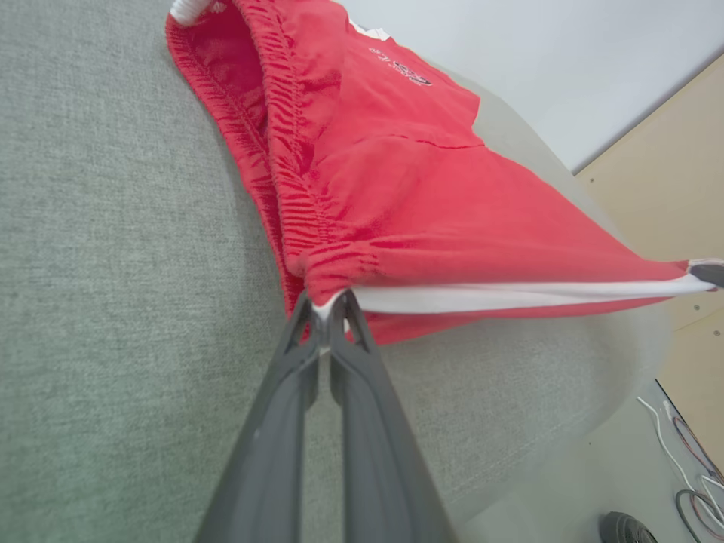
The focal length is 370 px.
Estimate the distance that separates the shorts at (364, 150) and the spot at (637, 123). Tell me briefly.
Close to 1.371 m.
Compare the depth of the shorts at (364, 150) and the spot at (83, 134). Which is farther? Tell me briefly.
Looks like the shorts at (364, 150).
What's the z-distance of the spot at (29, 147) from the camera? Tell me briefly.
Looks like 0.118 m.
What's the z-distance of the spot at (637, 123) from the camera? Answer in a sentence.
It's 1.194 m away.
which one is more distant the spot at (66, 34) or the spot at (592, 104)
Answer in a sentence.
I think the spot at (592, 104).
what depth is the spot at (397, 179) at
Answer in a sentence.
It's about 0.187 m away.
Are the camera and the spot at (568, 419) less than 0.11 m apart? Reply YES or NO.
NO.
